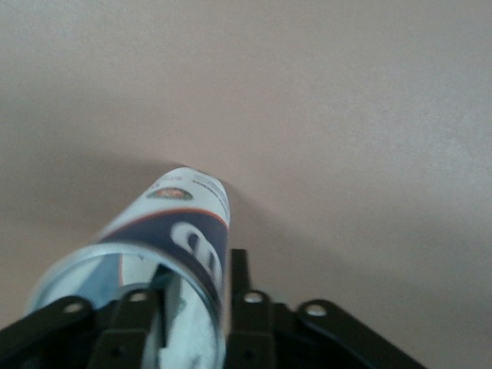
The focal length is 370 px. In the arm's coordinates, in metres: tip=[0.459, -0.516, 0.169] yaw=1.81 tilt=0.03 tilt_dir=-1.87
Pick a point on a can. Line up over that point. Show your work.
Can: at (178, 220)
Going straight down, the gripper lands at: (204, 284)
Offset right in the image ~ -0.013 m
Offset up in the image ~ 0.025 m
Image right, in the arm's axes = (cos(yaw), sin(yaw)) = (cos(1.81), sin(1.81)) = (-0.237, 0.972)
Image up, in the arm's axes = (-sin(yaw), cos(yaw)) = (-0.972, -0.237)
Move = offset right * image right + offset up * image up = -0.013 * (-0.237, 0.972) + 0.025 * (-0.972, -0.237) = (-0.021, -0.019) m
New position = tip + move = (0.459, -0.516) + (-0.021, -0.019) = (0.438, -0.535) m
Length of the move = sqrt((-0.021)**2 + (-0.019)**2) = 0.028 m
Lined up already (within 0.02 m)? 0.028 >= 0.02, so no
